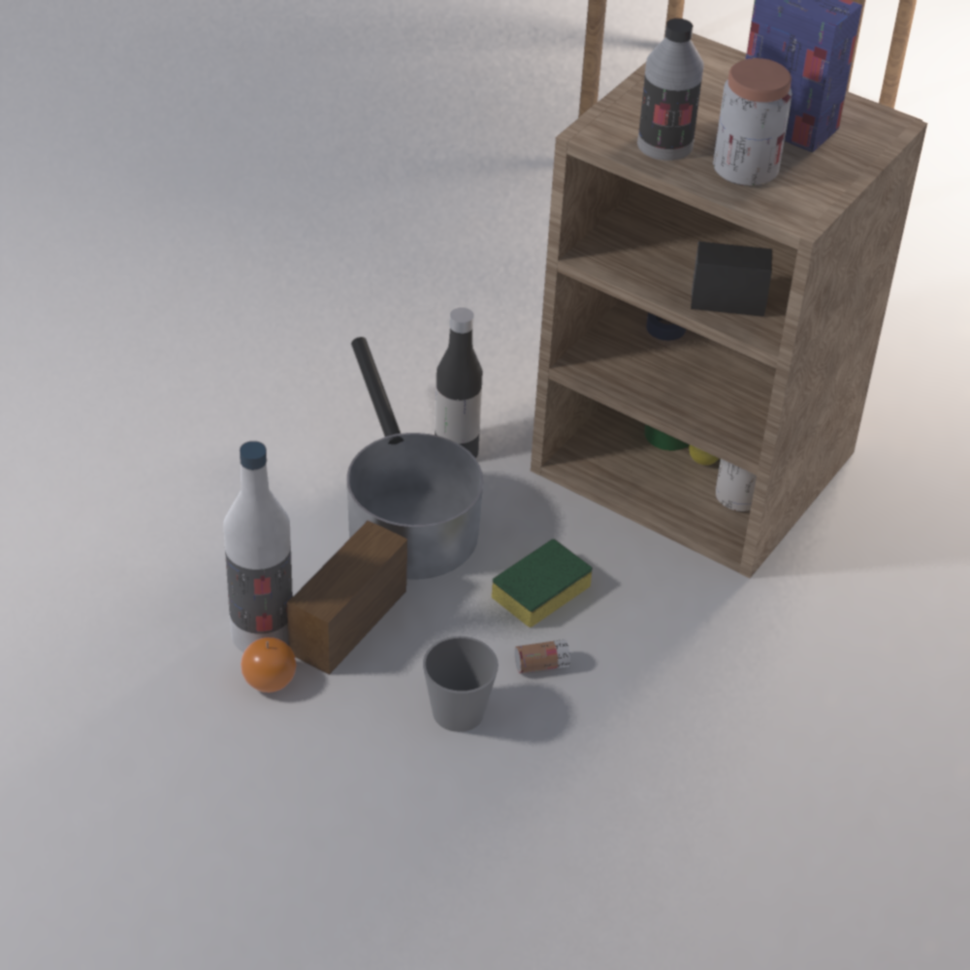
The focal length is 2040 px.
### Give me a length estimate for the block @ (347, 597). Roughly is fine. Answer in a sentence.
The maximum extent of the block @ (347, 597) is roughly 0.2 m.

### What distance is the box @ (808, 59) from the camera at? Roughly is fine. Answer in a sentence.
By my estimate, the box @ (808, 59) is 2.3 m from the camera.

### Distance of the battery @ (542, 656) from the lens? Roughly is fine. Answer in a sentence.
From the viewpoint of this photo, the battery @ (542, 656) is 2.4 m away.

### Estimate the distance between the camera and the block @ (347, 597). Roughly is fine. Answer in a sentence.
The distance from the camera to the block @ (347, 597) is 2.4 m.

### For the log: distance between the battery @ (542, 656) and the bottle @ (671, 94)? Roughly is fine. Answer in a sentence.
The battery @ (542, 656) and the bottle @ (671, 94) sit about 0.7 m from each other.

